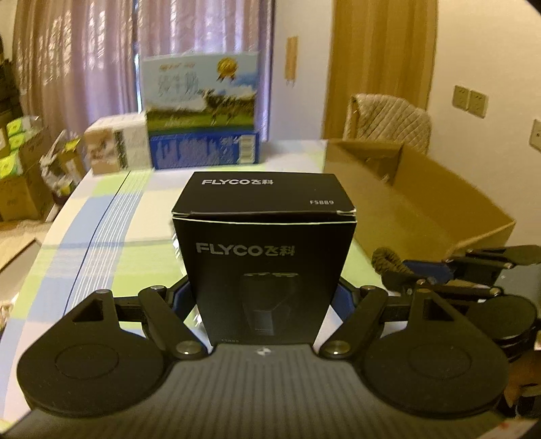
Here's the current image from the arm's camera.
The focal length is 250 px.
Input: Can the camera see the tall black FLYCO carton right now?
Output: yes
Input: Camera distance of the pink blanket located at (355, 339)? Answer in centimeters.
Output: I'd need a view that shows the pink blanket, and this one doesn't.
Input: Identify the one closer to the camera: pixel (190, 389) or pixel (48, 253).
Output: In the depth comparison of pixel (190, 389) and pixel (48, 253), the closer one is pixel (190, 389).
